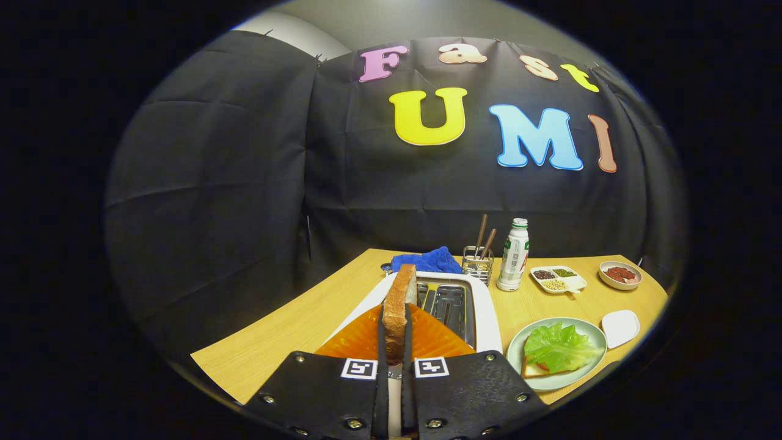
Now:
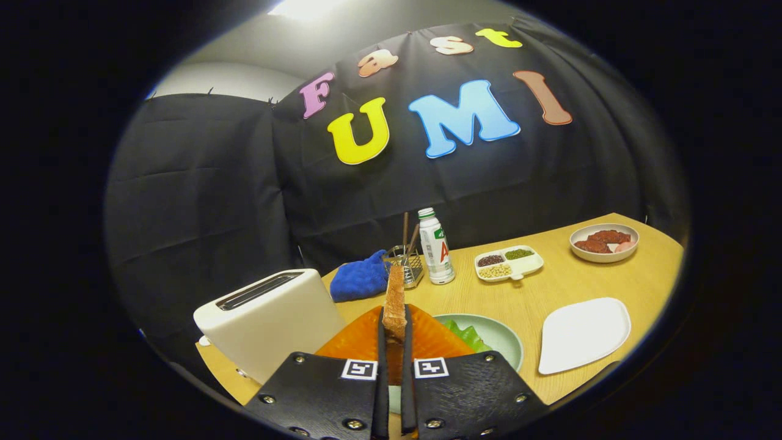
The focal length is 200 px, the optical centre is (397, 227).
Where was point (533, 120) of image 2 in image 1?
[591, 161]
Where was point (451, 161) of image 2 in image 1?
[518, 174]
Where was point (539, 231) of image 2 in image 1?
[569, 256]
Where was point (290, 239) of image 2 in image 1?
[302, 207]
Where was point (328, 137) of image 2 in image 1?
[387, 108]
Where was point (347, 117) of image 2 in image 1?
[418, 94]
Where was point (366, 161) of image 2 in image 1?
[431, 146]
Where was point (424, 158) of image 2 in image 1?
[493, 163]
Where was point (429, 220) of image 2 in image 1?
[523, 231]
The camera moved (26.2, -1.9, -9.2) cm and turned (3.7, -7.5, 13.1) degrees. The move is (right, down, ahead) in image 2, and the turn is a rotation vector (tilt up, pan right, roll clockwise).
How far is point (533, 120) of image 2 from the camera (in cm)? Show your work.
In image 1: (591, 161)
Lens distortion: too large to triangulate
Depth by eye ~ 47.3 cm
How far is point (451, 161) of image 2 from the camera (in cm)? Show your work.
In image 1: (518, 174)
Lens distortion: too large to triangulate
Depth by eye ~ 64.0 cm
